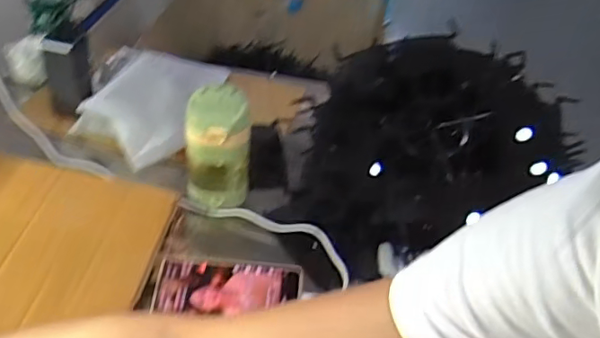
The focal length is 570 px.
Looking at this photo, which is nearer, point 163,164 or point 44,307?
point 44,307

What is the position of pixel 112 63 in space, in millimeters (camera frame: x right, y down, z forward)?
(-345, -195, 1046)

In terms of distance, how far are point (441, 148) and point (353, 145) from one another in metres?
0.134

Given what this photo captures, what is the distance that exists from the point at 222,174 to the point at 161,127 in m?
0.149

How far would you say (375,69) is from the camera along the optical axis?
2.702 ft

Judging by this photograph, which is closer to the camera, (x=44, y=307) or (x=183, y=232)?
(x=44, y=307)

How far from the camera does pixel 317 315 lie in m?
0.296

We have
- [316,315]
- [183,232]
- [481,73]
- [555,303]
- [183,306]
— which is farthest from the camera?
[481,73]

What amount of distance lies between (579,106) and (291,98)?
18.52 inches

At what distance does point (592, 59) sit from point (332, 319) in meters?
0.660

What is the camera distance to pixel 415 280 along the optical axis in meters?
0.280

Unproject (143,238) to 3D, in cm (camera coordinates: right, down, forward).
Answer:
(-19.9, 8.9, 72.2)

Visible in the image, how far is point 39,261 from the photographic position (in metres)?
0.677

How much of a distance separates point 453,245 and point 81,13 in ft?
5.496

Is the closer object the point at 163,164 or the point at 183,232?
the point at 183,232

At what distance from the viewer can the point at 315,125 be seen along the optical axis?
819mm

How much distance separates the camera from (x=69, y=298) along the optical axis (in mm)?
659

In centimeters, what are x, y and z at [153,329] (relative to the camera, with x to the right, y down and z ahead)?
(-8.6, 9.4, 33.4)

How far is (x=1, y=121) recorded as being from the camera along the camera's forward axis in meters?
0.861

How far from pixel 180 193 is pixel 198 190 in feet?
0.116

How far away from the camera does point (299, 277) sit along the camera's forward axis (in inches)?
25.95

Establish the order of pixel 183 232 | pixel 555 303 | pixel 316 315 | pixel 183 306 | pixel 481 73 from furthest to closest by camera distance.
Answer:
pixel 481 73 → pixel 183 232 → pixel 183 306 → pixel 316 315 → pixel 555 303

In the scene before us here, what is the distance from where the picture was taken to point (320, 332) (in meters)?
0.289
